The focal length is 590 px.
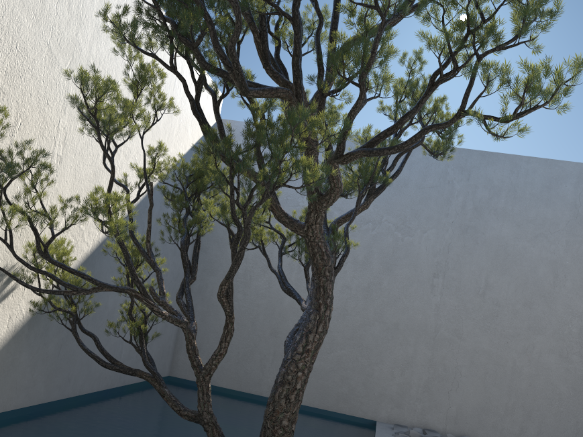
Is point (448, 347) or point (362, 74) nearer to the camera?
point (362, 74)

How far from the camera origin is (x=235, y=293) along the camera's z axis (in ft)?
19.8

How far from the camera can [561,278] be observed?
5.57 metres

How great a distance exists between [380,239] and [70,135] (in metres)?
3.24

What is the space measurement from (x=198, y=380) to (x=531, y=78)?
2036 mm

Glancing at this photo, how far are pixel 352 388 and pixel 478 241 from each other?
185 centimetres

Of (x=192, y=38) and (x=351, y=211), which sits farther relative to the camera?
(x=351, y=211)

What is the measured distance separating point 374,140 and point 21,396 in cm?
264

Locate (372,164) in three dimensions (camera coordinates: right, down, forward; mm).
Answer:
(456, -302, 3428)

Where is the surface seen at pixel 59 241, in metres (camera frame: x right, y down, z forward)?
(-1.31, 0.13, 3.30)

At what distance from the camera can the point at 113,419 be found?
387cm

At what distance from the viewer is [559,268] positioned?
18.4ft

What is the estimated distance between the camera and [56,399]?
388 cm

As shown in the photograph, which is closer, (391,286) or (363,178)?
(363,178)

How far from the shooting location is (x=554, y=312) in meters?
5.53

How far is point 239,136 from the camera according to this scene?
633 cm

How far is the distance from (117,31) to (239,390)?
4183 mm

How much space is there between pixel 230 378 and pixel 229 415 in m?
1.15

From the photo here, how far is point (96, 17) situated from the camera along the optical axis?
3814 mm

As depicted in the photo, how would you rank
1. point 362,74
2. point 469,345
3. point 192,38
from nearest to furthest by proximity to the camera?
point 362,74, point 192,38, point 469,345

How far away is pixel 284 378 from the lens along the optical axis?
282 cm

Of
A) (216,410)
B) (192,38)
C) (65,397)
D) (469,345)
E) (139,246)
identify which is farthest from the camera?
(469,345)

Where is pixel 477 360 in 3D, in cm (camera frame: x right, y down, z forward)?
(175, 133, 555)
